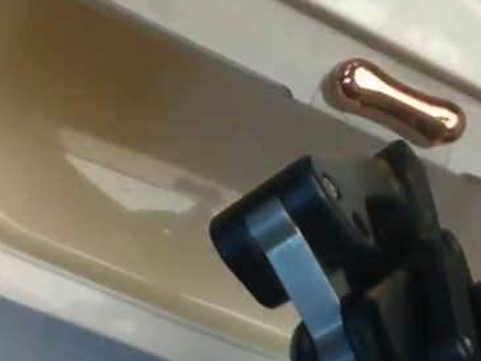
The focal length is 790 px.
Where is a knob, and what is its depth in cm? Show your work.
Location: (400, 103)
Edges: (328, 75), (461, 134)
Span in the image = √((461 - 328)² + (134 - 75)²) = 145 px
Physical span ≈ 4.8 cm
Distance = focal length · physical span / span in the image = 790 · 4.8 / 145 = 26.2 cm
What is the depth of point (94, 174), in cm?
46.8
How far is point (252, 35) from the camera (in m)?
0.249
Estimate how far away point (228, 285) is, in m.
0.492
